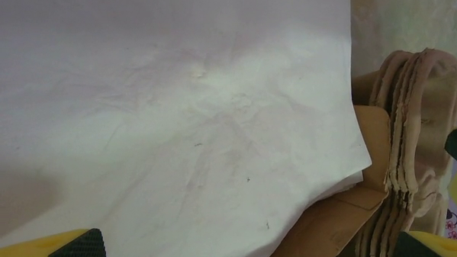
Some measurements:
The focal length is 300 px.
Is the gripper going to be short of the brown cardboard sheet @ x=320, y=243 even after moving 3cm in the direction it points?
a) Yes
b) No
a)
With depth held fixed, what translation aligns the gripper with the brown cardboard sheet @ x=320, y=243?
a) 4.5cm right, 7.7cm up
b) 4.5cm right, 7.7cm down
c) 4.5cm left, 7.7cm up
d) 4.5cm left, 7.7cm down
b)
